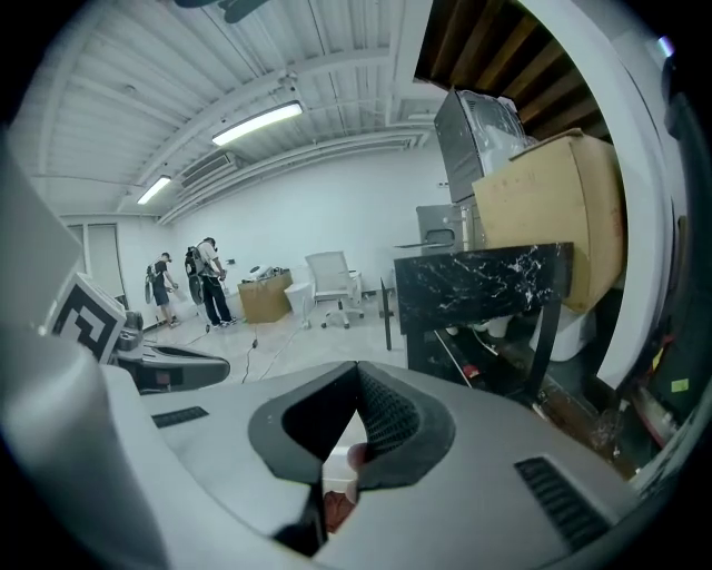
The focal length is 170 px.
How far does the spot at pixel (302, 193) lie from the point of view of this shot?
A) 1.63m
B) 2.82m
C) 4.88m
D) 8.46m
B
Give me the range from the camera to the spot at pixel (379, 187).
A) 2.71m
B) 5.94m
A
For this image, determine the depth of the spot at pixel (477, 331).
A) 0.86m
B) 0.51m
C) 0.31m
D) 1.44m
A
does the spot at pixel (324, 359) exceed 2.1m in distance from the camera
A) No
B) Yes
A
The spot at pixel (277, 326) — depth?
A) 1.02m
B) 0.47m
C) 2.22m
D) 0.22m
C
distance the spot at pixel (477, 331) and the spot at pixel (277, 326)
A) 2.34m
B) 1.21m
A
